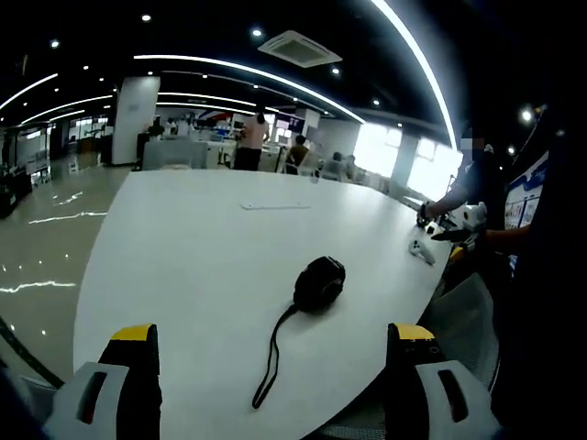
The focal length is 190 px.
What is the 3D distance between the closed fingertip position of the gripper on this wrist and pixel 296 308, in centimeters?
20.0

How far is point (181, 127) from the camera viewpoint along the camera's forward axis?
14.578 feet

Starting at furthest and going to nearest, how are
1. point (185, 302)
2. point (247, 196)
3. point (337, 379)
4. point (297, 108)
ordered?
1. point (297, 108)
2. point (247, 196)
3. point (185, 302)
4. point (337, 379)

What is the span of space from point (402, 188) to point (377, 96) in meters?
2.581

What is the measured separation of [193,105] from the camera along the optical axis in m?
4.909

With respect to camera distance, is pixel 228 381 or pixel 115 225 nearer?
pixel 228 381

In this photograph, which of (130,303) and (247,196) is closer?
(130,303)

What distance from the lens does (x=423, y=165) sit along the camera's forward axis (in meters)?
4.036

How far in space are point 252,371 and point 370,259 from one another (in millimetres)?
442

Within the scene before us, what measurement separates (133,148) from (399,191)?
737.8cm

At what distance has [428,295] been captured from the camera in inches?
15.87

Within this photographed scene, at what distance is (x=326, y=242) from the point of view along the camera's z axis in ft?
1.816

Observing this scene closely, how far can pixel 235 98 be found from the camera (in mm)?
5382

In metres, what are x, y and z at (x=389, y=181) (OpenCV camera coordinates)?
(3.068, -1.464, 4.852)

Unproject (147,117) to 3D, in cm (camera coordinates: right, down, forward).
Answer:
(-360.6, -309.3, 362.7)

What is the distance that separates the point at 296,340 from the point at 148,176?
0.961 meters

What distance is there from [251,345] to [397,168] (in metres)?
5.932

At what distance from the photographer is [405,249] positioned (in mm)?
653

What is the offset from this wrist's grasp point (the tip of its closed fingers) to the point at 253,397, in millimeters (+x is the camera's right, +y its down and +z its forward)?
(-36, 130, 49)

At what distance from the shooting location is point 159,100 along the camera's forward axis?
4.210 metres

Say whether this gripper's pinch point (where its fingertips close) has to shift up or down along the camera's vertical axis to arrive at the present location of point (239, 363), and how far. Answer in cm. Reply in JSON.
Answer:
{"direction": "down", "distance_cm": 10.4}

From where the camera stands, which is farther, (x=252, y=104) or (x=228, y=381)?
(x=252, y=104)

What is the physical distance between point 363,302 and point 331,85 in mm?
5476

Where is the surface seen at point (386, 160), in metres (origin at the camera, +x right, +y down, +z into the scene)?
(3.121, -2.157, 4.949)

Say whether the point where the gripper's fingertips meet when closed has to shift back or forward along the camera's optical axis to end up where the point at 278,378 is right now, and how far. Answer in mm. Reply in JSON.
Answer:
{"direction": "forward", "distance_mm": 78}

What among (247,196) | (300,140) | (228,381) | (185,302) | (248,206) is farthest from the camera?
(300,140)

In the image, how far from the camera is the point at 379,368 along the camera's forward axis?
0.712 ft
